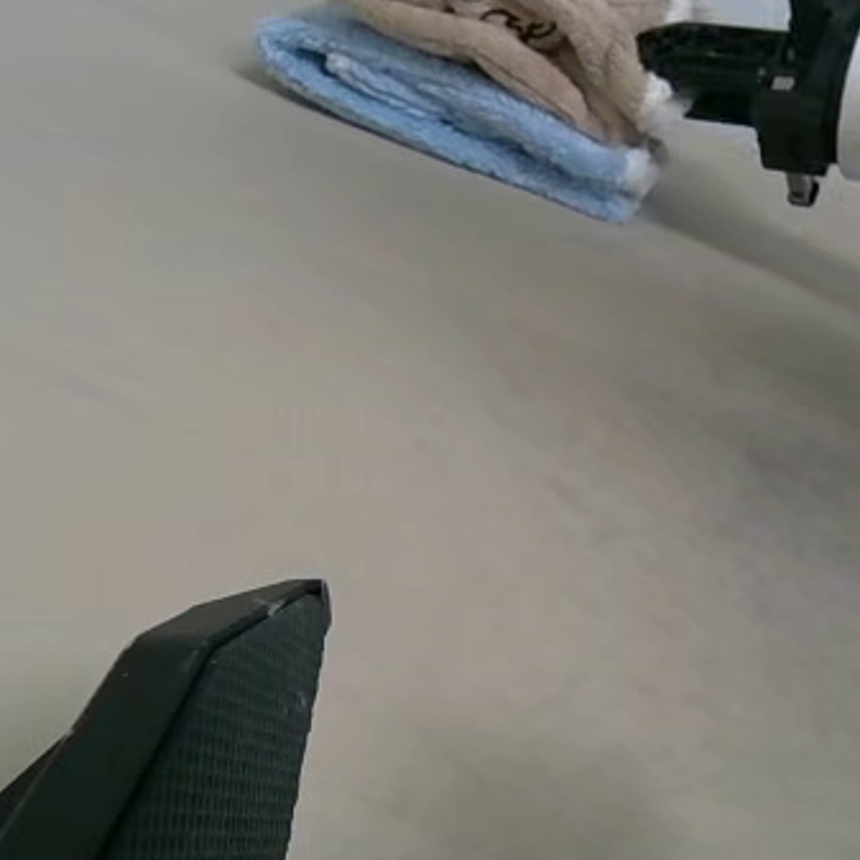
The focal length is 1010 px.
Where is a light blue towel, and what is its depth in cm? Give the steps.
Location: (435, 105)
Endpoints: (261, 30), (644, 193)
Apparent size = sqrt((644 - 261)^2 + (193 - 30)^2) = 416 px
Real size: about 17.7 cm
Distance = focal length * real size / apparent size = 1010 * 17.7 / 416 = 43.0 cm
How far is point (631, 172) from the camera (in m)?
0.433
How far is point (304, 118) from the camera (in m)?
0.417
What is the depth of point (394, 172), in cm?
39.9
